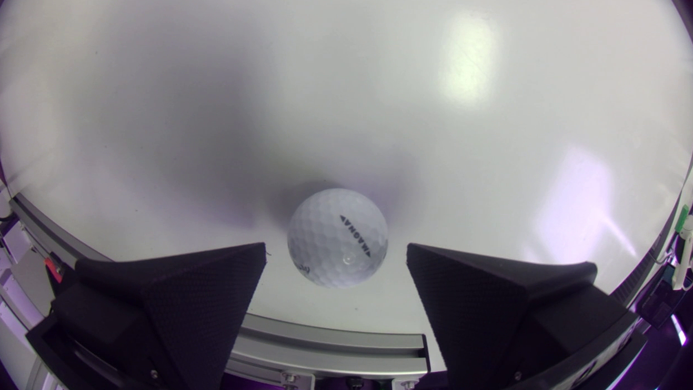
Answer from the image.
### How far does the white golf ball at (337, 238) lie from the point of view of this shot?
9.3 centimetres

### Which is farther away in this picture, point (220, 207) or point (405, 71)?
point (220, 207)

### What is the depth value of point (317, 101)?
10.0 centimetres

